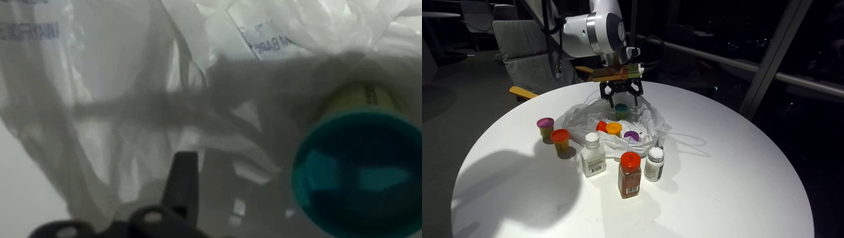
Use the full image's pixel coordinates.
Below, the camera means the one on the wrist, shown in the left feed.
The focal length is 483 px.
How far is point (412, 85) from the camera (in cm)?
20.4
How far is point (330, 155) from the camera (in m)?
0.171
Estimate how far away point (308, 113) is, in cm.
21.3
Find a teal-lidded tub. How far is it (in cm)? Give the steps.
Location: (369, 175)
Edge pixels: (318, 119), (416, 232)
Apparent size = √((416 - 318)² + (232 - 119)²) = 150 px
True size ≈ 5.1 cm
Distance from the camera = focal length · true size / apparent size = 483 · 5.1 / 150 = 16.4 cm
